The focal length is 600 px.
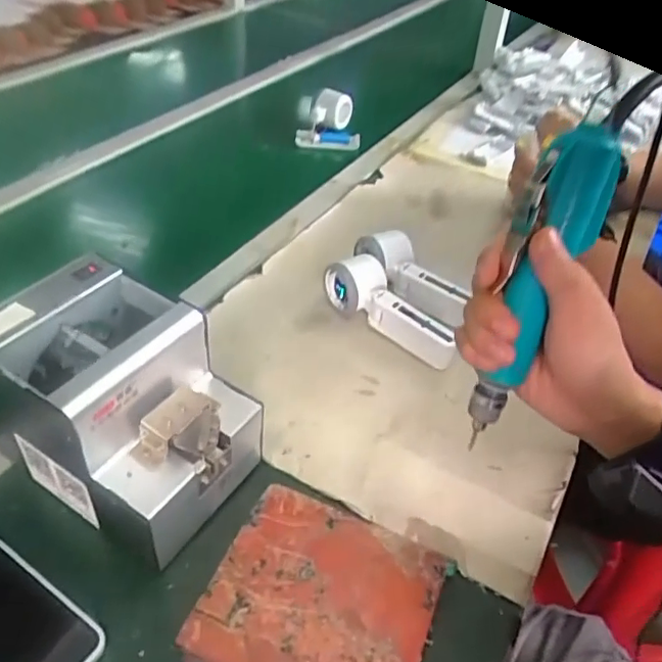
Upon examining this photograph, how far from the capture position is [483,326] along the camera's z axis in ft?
1.217

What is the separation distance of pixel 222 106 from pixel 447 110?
41.4 centimetres

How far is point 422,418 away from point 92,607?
0.315m

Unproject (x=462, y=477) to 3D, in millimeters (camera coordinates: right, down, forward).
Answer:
(114, 128, 518)

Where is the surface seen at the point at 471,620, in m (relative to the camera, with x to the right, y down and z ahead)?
(0.102, 0.209, 0.430)

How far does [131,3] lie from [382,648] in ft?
4.262

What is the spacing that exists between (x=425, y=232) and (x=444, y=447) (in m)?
0.365

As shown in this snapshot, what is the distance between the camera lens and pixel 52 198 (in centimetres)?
86.1

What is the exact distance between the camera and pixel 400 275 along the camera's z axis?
0.671 metres

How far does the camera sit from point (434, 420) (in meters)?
0.564

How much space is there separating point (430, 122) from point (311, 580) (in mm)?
862

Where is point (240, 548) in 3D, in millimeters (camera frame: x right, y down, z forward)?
(-63, 152, 415)

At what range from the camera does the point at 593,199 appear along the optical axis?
1.135 ft

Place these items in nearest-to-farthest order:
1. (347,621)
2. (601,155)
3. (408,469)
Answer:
(601,155) < (347,621) < (408,469)

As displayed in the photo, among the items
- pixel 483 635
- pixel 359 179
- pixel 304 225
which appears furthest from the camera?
pixel 359 179

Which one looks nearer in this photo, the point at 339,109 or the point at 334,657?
the point at 334,657

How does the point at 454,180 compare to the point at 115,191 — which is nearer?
the point at 454,180

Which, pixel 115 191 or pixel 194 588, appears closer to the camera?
pixel 194 588

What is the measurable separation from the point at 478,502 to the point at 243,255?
39.8 centimetres

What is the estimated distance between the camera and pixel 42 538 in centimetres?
44.2

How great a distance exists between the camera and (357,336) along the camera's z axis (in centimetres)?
64.4

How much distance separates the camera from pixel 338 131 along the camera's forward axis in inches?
40.27

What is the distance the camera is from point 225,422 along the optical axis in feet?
1.481
